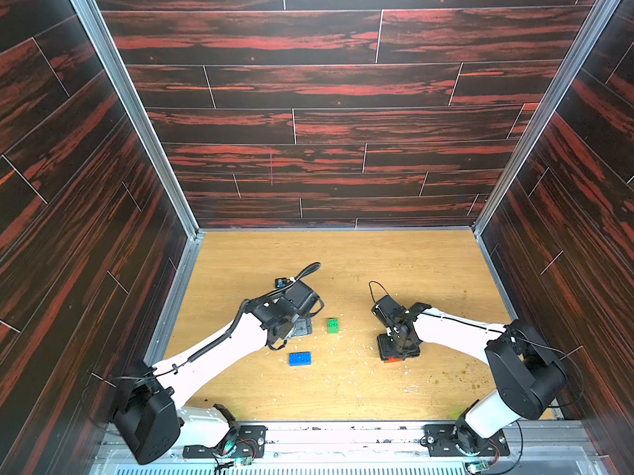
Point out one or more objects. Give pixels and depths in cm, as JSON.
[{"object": "blue 2x4 lego brick", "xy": [302, 359], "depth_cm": 86.9}]
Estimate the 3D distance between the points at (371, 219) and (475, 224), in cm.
43.5
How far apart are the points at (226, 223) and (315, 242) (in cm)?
38.4
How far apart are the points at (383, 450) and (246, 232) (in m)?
0.889
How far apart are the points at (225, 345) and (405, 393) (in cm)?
57.4
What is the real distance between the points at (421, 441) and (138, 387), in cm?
66.8
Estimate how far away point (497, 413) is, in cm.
55.5
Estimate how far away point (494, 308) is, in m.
0.997
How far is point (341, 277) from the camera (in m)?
1.080
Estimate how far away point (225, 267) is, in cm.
111.7
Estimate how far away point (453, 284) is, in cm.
105.6
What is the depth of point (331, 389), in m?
0.838
